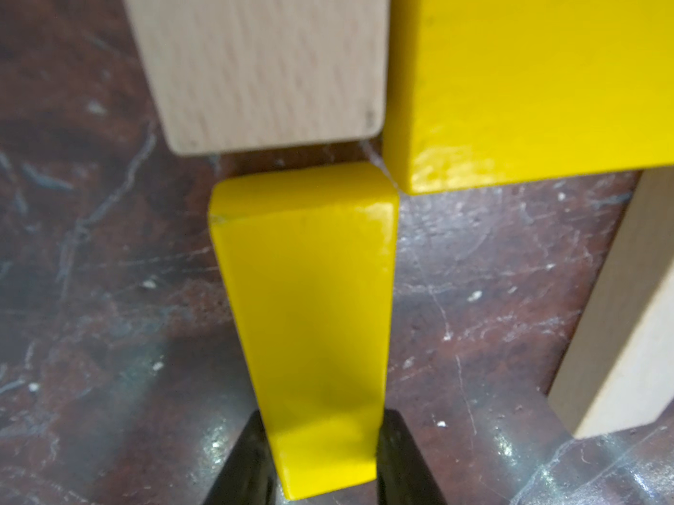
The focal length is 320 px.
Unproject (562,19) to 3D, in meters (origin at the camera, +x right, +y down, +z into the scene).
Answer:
(0.028, -0.028, 0.041)

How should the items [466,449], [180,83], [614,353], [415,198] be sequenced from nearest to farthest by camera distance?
[180,83], [415,198], [614,353], [466,449]

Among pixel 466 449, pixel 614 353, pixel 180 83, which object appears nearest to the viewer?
pixel 180 83

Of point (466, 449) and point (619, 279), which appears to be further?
point (466, 449)

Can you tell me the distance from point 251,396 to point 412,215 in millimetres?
68

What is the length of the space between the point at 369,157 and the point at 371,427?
6.4 cm

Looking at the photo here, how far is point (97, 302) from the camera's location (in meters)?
0.070

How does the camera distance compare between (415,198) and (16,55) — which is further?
(415,198)

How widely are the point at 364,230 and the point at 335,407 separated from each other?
46mm

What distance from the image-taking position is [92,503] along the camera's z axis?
114 mm

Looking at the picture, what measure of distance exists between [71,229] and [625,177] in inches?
4.61

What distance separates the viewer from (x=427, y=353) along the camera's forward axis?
0.097m

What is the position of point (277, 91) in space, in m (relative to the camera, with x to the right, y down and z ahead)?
(-0.007, -0.019, 0.040)

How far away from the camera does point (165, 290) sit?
0.071m

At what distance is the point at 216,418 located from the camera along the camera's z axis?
9.8cm

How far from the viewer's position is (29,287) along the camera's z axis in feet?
0.213

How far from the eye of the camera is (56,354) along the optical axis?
0.075m

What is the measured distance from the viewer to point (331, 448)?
3.43 inches

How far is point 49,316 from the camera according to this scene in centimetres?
7.0

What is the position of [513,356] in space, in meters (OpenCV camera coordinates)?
(0.056, 0.031, 0.105)

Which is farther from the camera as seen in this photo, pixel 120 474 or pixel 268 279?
pixel 120 474

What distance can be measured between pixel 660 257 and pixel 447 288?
4.5cm

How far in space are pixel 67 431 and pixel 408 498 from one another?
3.73 inches
